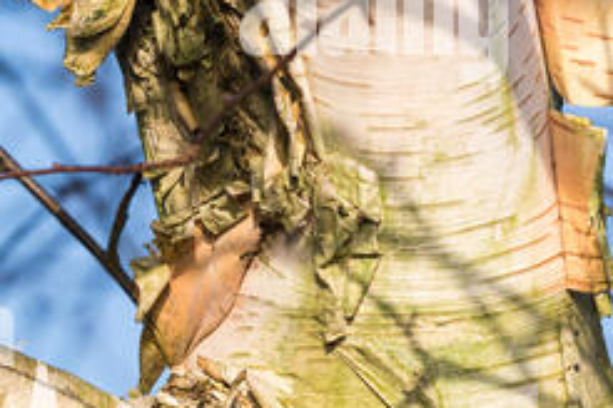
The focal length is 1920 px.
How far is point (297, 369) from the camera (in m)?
1.112
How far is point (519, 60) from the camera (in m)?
1.094
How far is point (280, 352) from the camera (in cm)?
111.9
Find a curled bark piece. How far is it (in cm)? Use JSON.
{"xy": [581, 202], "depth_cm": 111.5}
